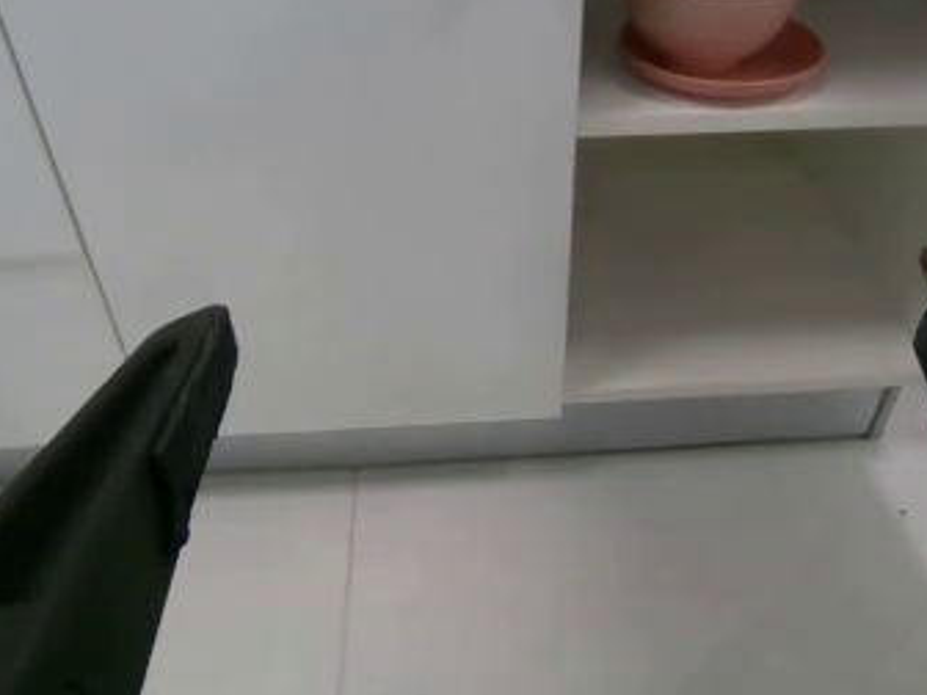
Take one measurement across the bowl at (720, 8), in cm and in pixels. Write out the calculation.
Actual span ≈ 12.7 cm
Edge pixels: (627, 8), (793, 8)
Span in the image = 793 − 627 = 166 px
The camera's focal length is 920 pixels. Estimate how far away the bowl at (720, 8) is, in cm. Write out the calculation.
Depth = focal length × actual span ÷ span in the image = 920 × 12.7 ÷ 166 = 70.4 cm
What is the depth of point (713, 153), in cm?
111.8
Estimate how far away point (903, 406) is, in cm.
98.3
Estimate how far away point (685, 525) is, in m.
0.896
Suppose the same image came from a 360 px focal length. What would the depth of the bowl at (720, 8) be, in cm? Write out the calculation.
Depth = focal length × actual span ÷ span in the image = 360 × 12.7 ÷ 166 = 27.5 cm
